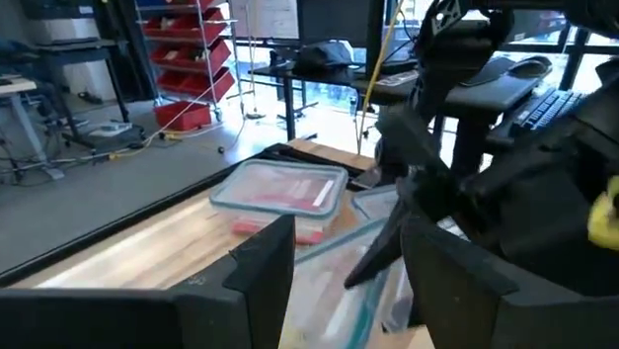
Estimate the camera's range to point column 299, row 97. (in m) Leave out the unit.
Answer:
4.04
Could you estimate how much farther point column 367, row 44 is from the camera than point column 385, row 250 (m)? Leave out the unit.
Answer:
0.80
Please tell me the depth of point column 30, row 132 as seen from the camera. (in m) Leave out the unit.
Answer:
2.66
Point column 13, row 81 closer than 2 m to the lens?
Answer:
No.
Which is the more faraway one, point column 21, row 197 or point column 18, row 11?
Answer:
point column 18, row 11
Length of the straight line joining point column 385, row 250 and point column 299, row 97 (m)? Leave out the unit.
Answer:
3.97
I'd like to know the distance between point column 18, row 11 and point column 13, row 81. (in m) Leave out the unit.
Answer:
1.65
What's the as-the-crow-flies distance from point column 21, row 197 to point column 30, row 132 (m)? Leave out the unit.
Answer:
0.55
